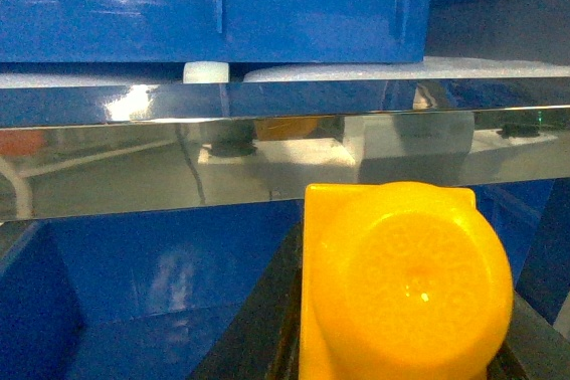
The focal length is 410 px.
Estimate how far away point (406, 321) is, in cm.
5.9
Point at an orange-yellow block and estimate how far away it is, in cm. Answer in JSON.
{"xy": [407, 294], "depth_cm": 6.1}
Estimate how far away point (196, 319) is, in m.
0.584
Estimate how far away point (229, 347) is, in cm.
6.0
